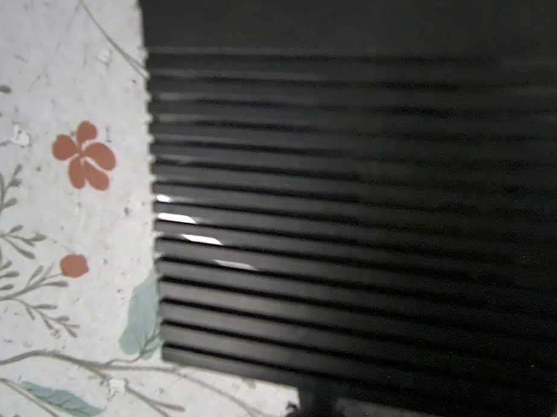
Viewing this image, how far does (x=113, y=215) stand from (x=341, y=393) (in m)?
0.068

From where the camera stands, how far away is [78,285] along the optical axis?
0.383ft

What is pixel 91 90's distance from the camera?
99 millimetres

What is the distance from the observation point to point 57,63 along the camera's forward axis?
3.94 inches

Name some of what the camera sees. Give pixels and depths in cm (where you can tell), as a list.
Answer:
- slim dark plug (313,402): 8.8 cm
- black ribbed switch (384,164)

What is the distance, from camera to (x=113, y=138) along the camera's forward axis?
10.0 cm

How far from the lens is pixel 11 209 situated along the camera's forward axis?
117mm

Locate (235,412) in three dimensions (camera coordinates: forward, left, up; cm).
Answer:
(11.1, 1.1, -5.1)

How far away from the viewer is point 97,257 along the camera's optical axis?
0.367 ft

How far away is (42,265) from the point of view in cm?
11.9

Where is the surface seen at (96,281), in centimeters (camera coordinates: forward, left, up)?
(11.4, 4.8, -1.8)

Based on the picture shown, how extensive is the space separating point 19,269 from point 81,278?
21mm

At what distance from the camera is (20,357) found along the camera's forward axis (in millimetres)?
132

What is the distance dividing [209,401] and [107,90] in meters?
0.079

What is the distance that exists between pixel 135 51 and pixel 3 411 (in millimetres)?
121
